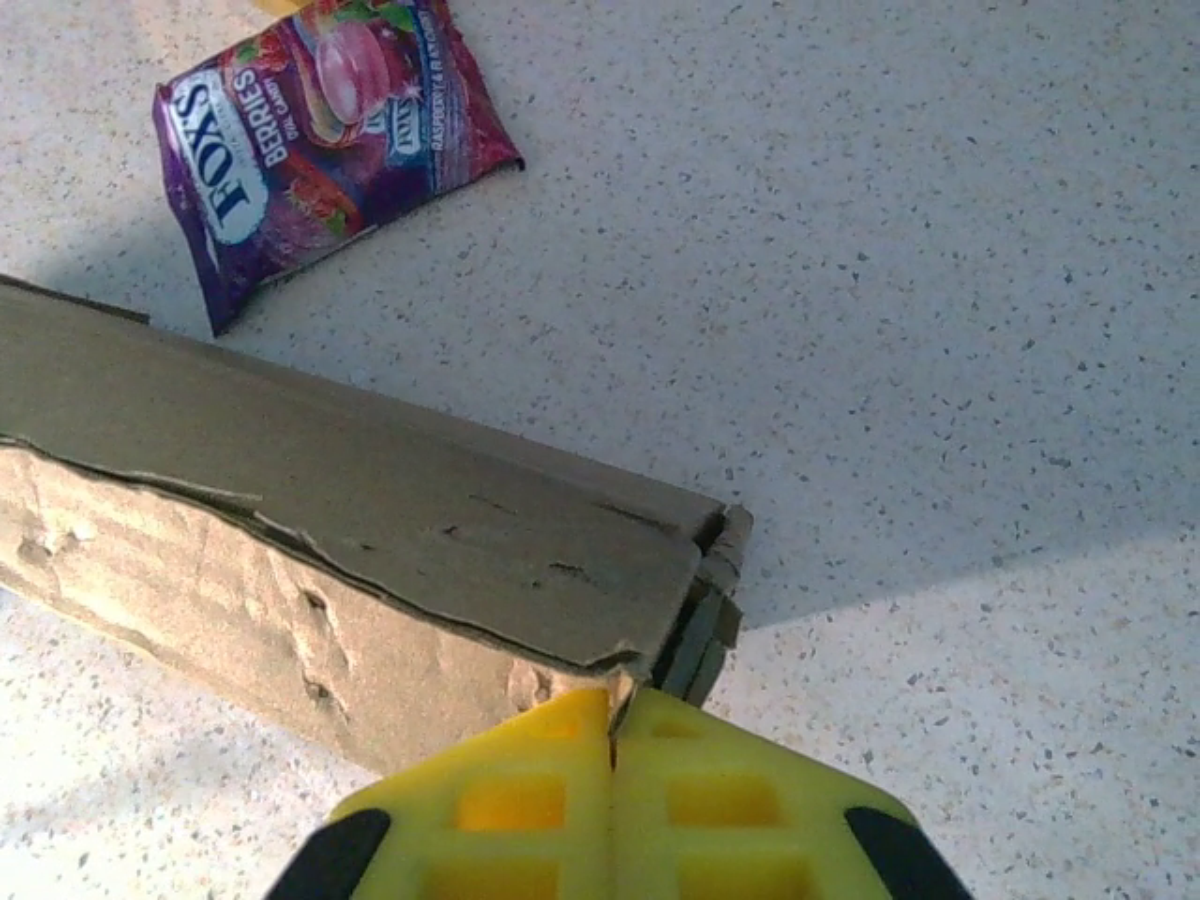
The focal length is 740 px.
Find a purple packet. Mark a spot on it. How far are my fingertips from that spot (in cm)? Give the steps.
Where the fingertips would meet: pixel (613, 730), depth ≈ 9.3 cm
Purple packet: pixel (319, 130), depth ≈ 32.1 cm
Forward = object depth − fingertip depth = 32.1 − 9.3 = 22.8 cm
Right of the fingertips ≈ -12.6 cm
Down from the fingertips ≈ -17.9 cm
Straight-line distance = √(forward² + right² + down²) = √(22.8² + (-12.6)² + (-17.9)²) = 31.6 cm
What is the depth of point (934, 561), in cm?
26.6
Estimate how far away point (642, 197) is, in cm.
32.1
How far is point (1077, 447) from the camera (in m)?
0.27
